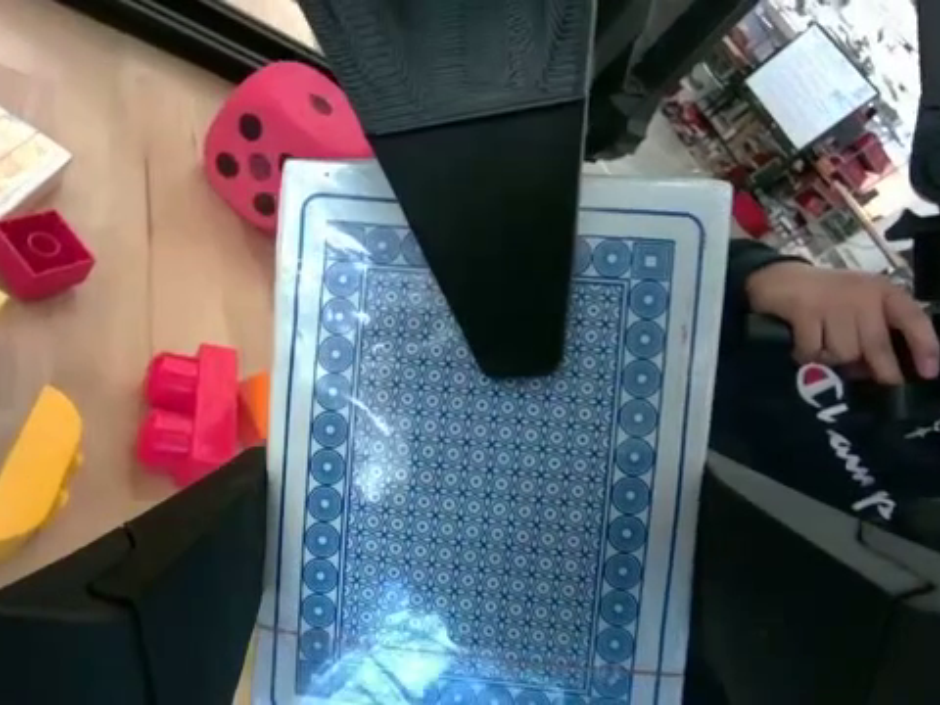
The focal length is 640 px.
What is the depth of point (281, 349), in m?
0.094
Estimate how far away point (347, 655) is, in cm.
9.6
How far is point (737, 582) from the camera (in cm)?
8.2
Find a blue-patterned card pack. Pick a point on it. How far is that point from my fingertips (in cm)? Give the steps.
Where the fingertips would meet: pixel (471, 469), depth: about 11.0 cm
Blue-patterned card pack: pixel (482, 510), depth: about 9.3 cm
Forward = object depth - fingertip depth = 9.3 - 11.0 = -1.7 cm
Right of the fingertips: about 0.0 cm
Down from the fingertips: about 0.3 cm
Total distance = sqrt(forward^2 + right^2 + down^2) = sqrt((-1.7)^2 + 0.0^2 + 0.3^2) = 1.7 cm
